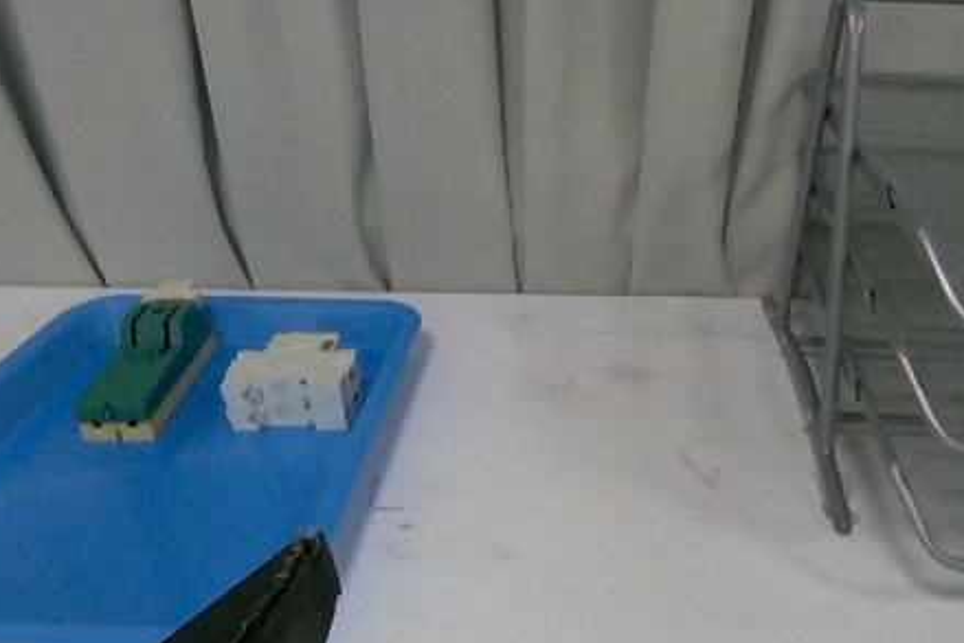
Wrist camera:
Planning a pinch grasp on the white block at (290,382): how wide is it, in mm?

about 85 mm

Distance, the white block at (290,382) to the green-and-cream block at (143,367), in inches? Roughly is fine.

about 4 in

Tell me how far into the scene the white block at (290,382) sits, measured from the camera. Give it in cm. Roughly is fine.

about 56 cm

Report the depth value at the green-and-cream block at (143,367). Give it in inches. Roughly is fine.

about 23 in

